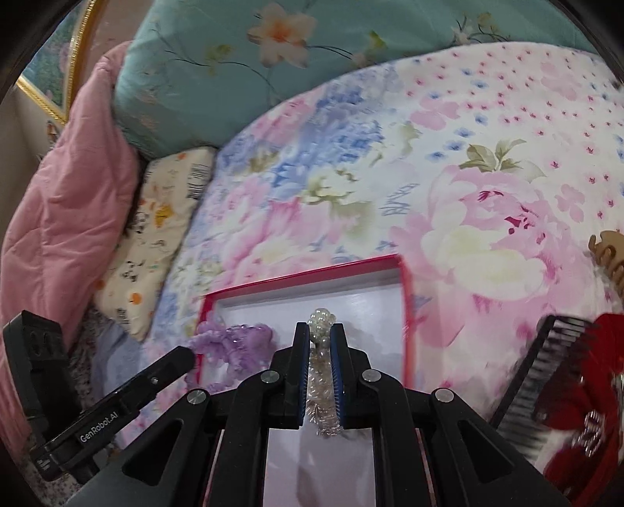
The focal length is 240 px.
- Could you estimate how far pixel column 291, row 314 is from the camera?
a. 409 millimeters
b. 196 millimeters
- b
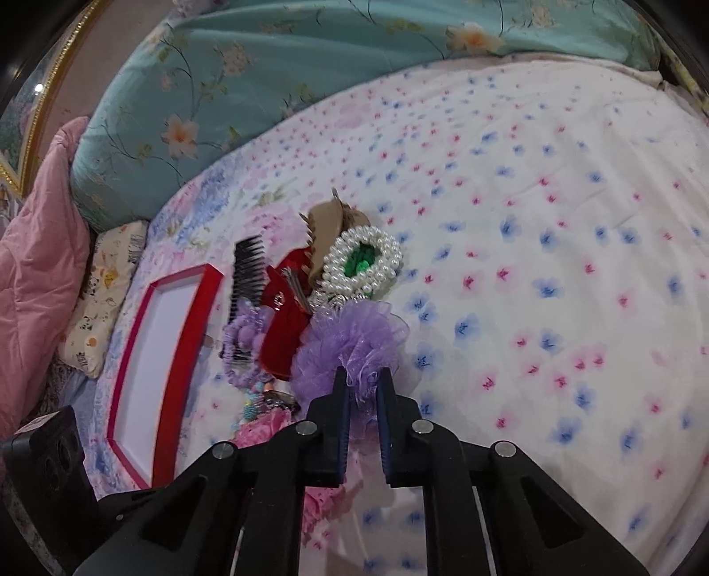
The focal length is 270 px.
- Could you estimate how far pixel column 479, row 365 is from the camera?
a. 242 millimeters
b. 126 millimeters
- b
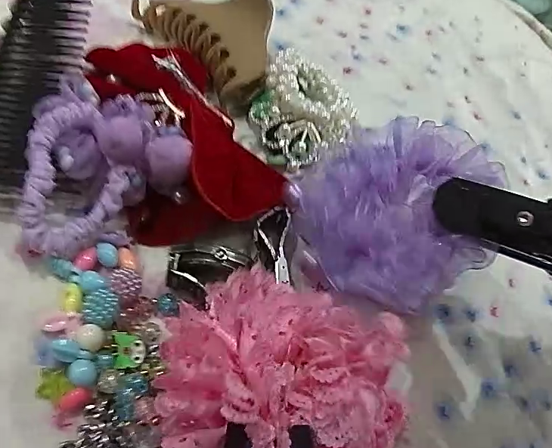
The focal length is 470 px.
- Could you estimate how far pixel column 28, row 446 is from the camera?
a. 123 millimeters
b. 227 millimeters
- a
